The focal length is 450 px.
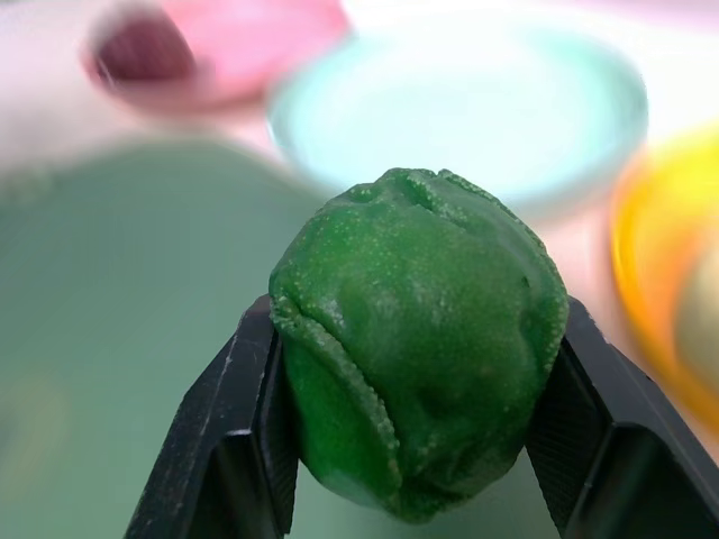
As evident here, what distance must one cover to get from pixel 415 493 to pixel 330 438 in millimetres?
14

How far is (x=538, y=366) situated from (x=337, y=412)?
0.030 meters

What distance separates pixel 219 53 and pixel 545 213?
293mm

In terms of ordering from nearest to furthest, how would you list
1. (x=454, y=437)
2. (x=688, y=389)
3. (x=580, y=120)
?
(x=454, y=437) < (x=688, y=389) < (x=580, y=120)

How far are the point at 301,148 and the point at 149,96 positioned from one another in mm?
122

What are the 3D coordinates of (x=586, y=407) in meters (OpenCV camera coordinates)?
(0.033, 0.019, 0.061)

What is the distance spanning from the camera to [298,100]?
0.903ft

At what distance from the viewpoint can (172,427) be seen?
61 mm

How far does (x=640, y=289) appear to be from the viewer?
0.517ft

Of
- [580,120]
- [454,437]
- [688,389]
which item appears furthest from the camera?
[580,120]

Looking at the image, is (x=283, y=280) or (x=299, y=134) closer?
(x=283, y=280)

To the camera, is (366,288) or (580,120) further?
(580,120)

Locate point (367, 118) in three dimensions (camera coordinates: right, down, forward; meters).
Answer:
(0.010, -0.093, 0.272)

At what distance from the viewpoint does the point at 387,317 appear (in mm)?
59

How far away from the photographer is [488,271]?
0.063 meters

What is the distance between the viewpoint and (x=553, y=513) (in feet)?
0.232

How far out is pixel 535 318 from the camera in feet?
0.216

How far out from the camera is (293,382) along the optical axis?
6.7 centimetres

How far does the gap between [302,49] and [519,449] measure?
1.103 feet

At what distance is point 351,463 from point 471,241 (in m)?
0.036

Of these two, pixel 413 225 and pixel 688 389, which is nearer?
pixel 413 225

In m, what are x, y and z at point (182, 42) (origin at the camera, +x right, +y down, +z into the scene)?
(-0.112, -0.150, 0.289)

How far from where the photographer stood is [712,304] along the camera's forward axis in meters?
0.155
